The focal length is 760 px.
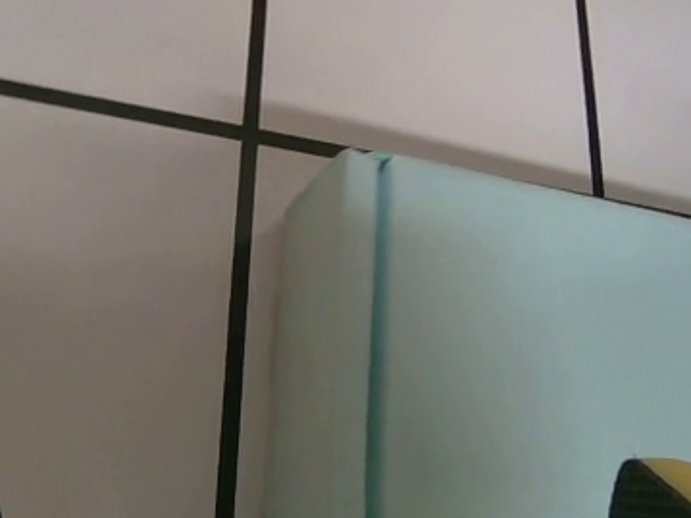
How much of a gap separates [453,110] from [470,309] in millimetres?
78

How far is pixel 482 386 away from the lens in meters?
0.14

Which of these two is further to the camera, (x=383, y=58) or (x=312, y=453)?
(x=383, y=58)

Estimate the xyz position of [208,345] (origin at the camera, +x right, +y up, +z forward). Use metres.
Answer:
(-0.028, -0.018, 0.158)

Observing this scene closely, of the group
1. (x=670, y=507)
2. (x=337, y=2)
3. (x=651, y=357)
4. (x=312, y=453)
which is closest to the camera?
(x=670, y=507)

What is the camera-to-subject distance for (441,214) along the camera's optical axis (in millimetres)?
138

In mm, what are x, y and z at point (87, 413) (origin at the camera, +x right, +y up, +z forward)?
(-50, -29, 145)

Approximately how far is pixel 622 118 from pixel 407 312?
12.6 centimetres

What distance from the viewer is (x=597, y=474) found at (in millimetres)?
142

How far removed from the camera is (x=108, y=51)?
0.16 m

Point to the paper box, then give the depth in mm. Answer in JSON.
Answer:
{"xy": [586, 405], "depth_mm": 144}

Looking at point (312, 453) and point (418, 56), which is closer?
point (312, 453)

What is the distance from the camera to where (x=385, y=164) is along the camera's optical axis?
13.6cm

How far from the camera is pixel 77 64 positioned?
160 millimetres

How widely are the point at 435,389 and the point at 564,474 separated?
1.15 inches

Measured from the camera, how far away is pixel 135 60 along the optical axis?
166mm

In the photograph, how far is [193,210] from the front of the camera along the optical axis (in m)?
0.16

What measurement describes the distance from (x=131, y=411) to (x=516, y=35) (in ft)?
0.48
